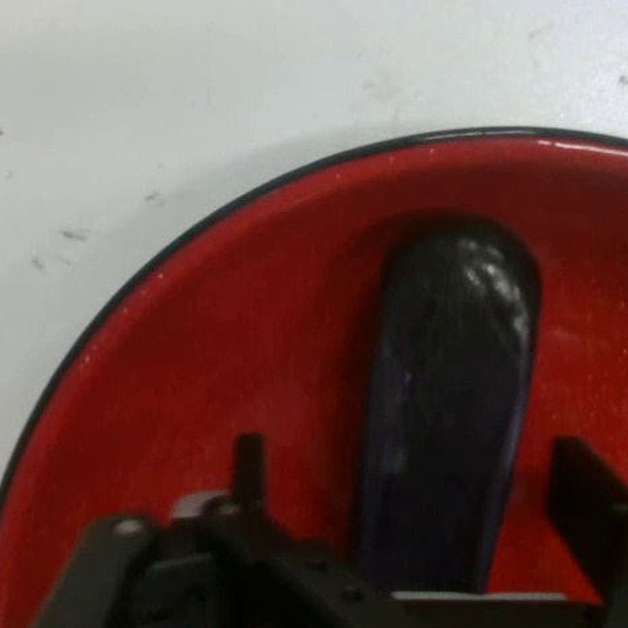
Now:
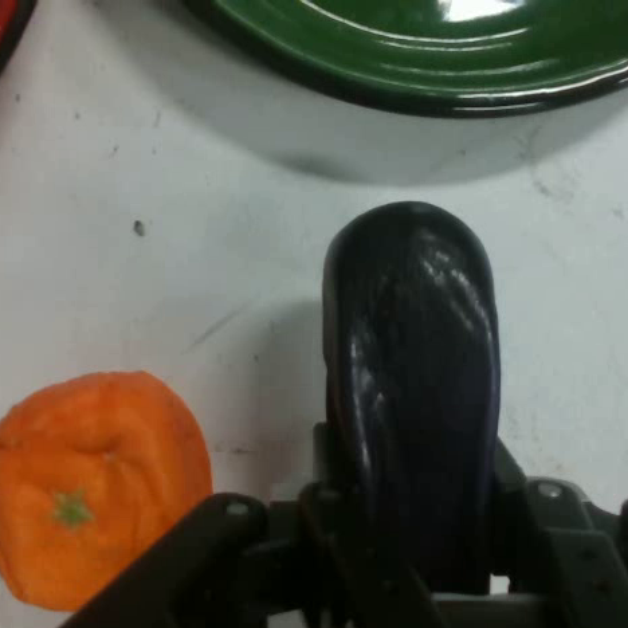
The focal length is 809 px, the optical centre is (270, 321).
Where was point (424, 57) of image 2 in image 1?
out of view
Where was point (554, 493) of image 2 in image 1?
on the gripper
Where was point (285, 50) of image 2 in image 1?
out of view
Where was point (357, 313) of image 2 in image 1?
moved
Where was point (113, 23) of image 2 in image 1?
out of view
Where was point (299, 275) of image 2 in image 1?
out of view
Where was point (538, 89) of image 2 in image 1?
out of view
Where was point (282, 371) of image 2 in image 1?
out of view
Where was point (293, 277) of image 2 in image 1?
out of view
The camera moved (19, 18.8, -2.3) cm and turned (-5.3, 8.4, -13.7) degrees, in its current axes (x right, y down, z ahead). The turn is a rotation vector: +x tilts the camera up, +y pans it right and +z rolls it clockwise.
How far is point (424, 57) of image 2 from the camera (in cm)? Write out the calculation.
In image 1: out of view, so can't triangulate
Depth by eye ≈ 23.7 cm
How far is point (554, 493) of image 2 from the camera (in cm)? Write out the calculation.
In image 1: it moves with the camera, so can't triangulate
Depth by eye ≈ 14.3 cm
